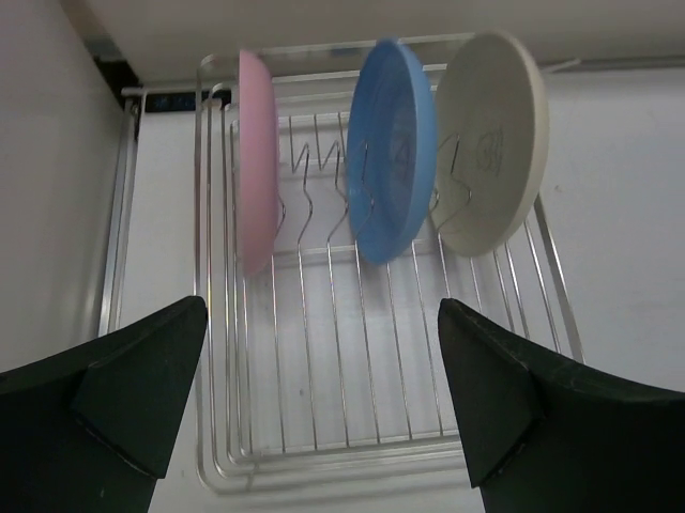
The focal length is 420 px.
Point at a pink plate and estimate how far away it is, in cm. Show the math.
Pixel: (258, 218)
Edge pixels: (258, 58), (258, 270)
Size in the image = 270 - 58 = 212 px
True size ≈ 16.4 cm
Distance from the camera = focal length * true size / size in the image = 420 * 16.4 / 212 = 32.5 cm
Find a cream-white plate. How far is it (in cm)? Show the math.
Pixel: (490, 98)
Edge pixels: (487, 250), (495, 33)
Size in the image = sqrt((495 - 487)^2 + (250 - 33)^2) = 217 px
True size ≈ 17.2 cm
Distance from the camera = focal length * true size / size in the image = 420 * 17.2 / 217 = 33.3 cm
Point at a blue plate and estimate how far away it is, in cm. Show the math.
Pixel: (393, 125)
Edge pixels: (392, 40), (392, 259)
Size in the image = 259 - 40 = 219 px
True size ≈ 17.6 cm
Distance from the camera = focal length * true size / size in the image = 420 * 17.6 / 219 = 33.8 cm
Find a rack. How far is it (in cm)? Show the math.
Pixel: (322, 384)
Edge pixels: (195, 276), (562, 272)
Size in the image = sqrt((562 - 195)^2 + (276 - 272)^2) = 367 px
True size ≈ 40.5 cm
Distance from the camera = focal length * true size / size in the image = 420 * 40.5 / 367 = 46.3 cm
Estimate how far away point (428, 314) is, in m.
0.449
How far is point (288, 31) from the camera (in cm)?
48.9
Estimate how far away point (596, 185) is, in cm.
49.5
